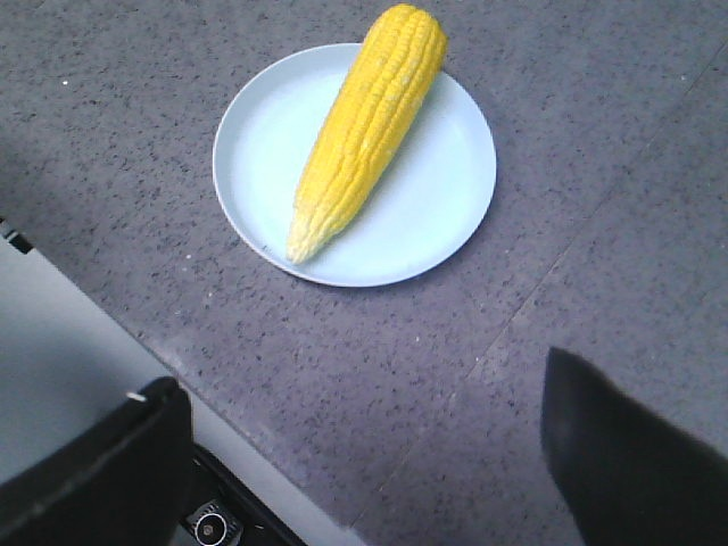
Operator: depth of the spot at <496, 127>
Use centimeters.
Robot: Approximately 40.5 centimeters.
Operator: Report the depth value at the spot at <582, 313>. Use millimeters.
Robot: Approximately 354 millimeters.
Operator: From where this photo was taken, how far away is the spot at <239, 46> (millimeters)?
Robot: Approximately 425 millimeters.
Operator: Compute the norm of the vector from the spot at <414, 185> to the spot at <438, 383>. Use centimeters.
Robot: Approximately 13.3 centimeters.
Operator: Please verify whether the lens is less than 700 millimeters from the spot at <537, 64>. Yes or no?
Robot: Yes.
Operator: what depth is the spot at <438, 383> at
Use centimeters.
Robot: Approximately 33.4 centimeters.
